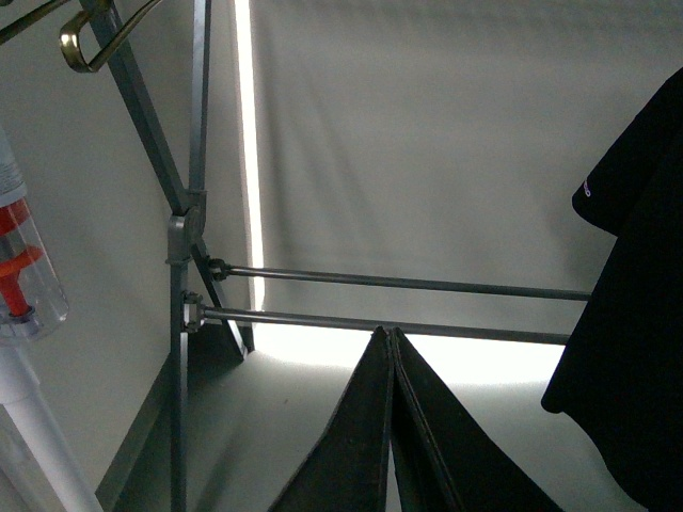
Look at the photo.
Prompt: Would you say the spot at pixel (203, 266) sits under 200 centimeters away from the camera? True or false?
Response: true

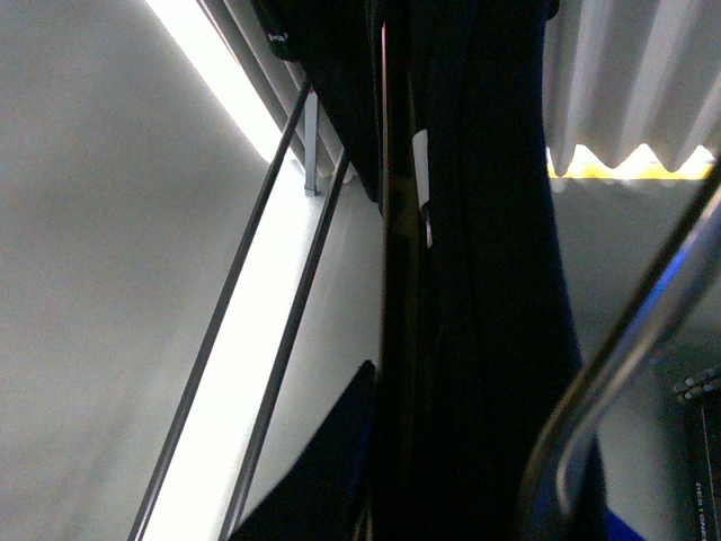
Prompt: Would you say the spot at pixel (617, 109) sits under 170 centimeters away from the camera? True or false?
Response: true

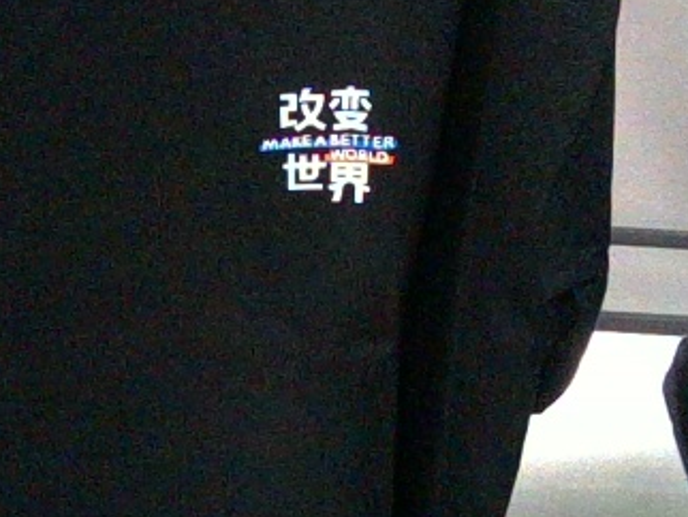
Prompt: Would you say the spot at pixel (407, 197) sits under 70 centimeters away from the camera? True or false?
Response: true

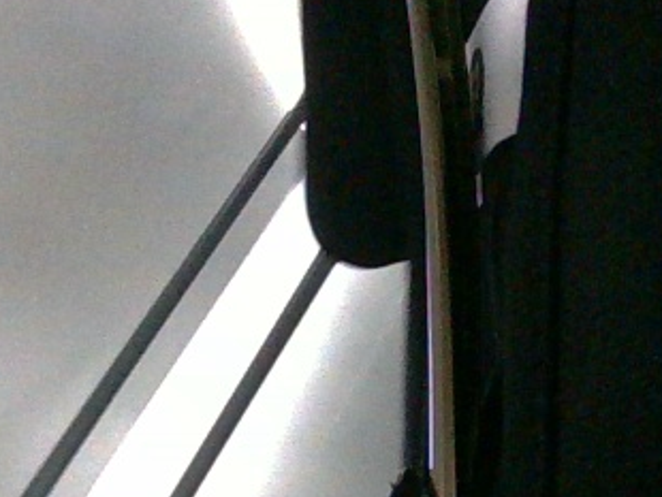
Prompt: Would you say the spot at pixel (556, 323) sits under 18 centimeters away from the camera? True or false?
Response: true

